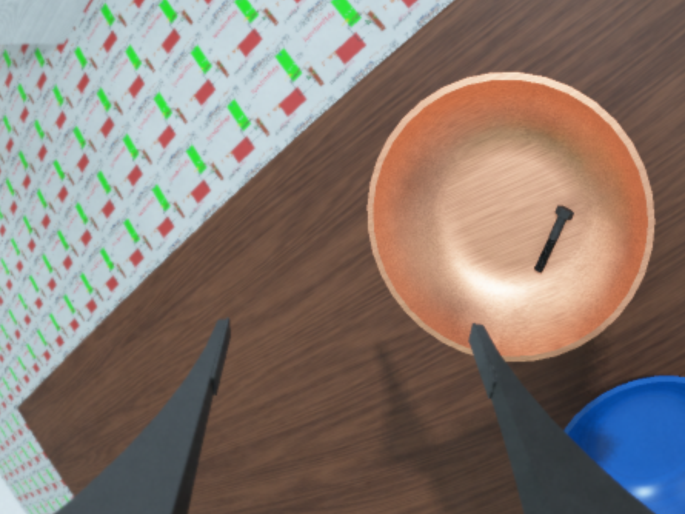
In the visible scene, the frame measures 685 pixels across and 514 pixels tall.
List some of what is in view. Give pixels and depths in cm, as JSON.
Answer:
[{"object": "bowl", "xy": [497, 214], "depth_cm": 24.4}, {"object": "bolt", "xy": [553, 236], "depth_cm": 22.9}]

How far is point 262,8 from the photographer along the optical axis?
45.43 inches

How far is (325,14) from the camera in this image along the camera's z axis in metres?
1.092

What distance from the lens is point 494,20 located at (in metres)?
0.219

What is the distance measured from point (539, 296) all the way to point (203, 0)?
4.233ft

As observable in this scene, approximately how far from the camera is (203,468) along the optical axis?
1.365 feet

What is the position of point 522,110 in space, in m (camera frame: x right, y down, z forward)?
(0.082, -0.065, 0.215)

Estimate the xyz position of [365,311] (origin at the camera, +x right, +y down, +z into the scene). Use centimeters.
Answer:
(1.3, 3.2, 29.7)

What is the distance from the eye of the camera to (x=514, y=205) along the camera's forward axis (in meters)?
0.239

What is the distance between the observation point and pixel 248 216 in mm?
314

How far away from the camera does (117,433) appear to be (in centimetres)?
46.7

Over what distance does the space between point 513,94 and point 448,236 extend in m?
0.080

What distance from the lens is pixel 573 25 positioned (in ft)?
0.670
